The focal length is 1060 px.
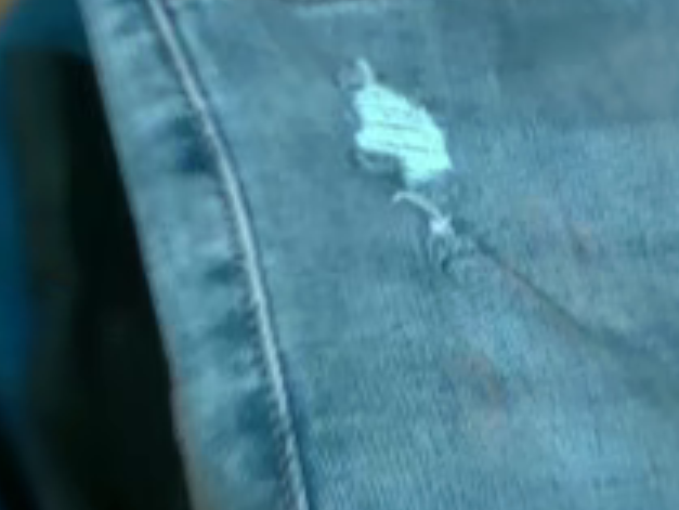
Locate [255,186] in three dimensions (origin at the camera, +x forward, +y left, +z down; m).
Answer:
(0.179, 0.015, -0.012)

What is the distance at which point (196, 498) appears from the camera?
166 millimetres

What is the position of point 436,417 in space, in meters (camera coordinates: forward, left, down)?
(0.170, -0.015, 0.026)

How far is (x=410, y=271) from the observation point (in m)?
0.18

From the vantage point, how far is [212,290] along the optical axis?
16.9 centimetres

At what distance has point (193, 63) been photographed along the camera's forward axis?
189 mm

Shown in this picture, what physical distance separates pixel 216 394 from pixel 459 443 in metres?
0.04

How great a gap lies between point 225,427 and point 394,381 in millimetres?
28

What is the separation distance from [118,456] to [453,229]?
2.79 inches

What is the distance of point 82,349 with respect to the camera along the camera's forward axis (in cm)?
18.8

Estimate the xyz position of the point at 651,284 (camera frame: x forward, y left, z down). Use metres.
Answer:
(0.199, -0.057, 0.005)

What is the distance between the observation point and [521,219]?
194 millimetres

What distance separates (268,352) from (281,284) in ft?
0.04

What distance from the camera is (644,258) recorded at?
0.658ft

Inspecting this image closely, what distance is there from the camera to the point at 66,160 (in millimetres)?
198

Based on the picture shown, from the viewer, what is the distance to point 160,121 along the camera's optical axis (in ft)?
0.60

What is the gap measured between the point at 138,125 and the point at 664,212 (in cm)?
10.0
